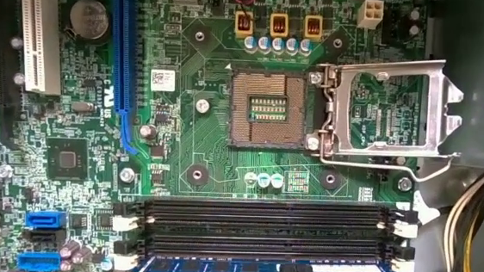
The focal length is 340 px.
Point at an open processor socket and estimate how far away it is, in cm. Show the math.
Location: (266, 106)
Edge pixels: (266, 147), (269, 71)
Apparent size = √((269 − 266)² + (147 − 71)²) = 76 px
True size ≈ 4.1 cm
Depth = focal length × true size ÷ apparent size = 340 × 4.1 ÷ 76 = 18.3 cm
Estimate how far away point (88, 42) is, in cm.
18.1
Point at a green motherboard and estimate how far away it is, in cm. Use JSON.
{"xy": [212, 157], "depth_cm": 19.0}
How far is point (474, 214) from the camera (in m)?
0.196
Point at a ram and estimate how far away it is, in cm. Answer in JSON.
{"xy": [219, 268], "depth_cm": 17.2}
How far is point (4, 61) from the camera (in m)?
0.177
